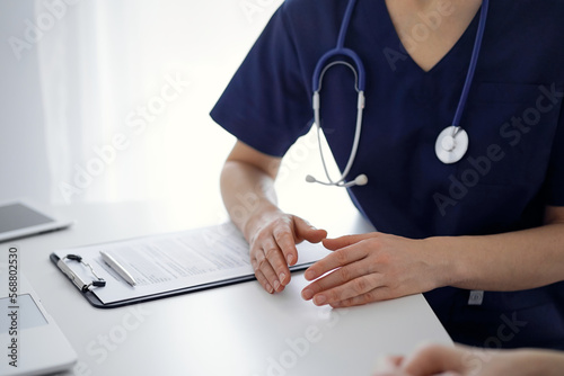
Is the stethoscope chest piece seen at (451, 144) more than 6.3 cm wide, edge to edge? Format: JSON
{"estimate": false}
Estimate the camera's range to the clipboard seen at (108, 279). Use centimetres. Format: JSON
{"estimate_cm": 102.0}
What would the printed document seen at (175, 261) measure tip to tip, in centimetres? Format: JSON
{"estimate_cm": 29.5}
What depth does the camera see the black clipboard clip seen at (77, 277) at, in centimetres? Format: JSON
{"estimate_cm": 100.9}
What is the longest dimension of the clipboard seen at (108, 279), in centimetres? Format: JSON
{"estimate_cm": 29.2}
